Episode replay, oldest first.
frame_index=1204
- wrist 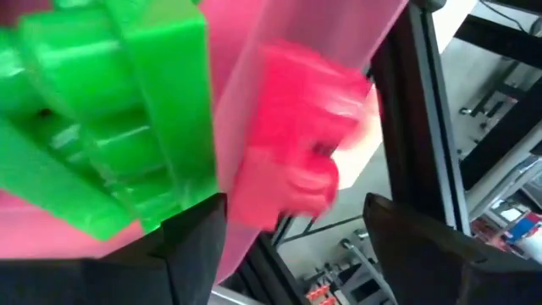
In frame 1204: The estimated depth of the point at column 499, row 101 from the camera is 83.3 inches.
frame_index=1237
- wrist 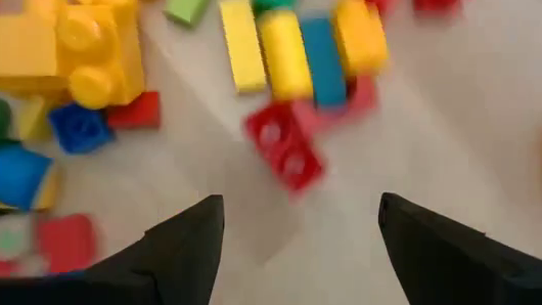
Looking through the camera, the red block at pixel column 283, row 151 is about 9.3 inches away.
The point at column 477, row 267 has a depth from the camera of 2.5 inches.
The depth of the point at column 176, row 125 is 10.3 inches.
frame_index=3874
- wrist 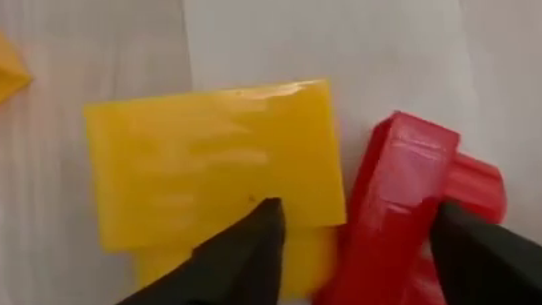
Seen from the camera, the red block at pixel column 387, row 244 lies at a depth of 3.8 inches.
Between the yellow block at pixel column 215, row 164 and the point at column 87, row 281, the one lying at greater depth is the point at column 87, row 281.
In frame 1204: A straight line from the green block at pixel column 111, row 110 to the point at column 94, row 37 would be 0.8 inches long.
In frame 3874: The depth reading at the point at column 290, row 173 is 3.7 inches.
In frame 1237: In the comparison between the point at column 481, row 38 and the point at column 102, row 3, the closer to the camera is the point at column 102, row 3.
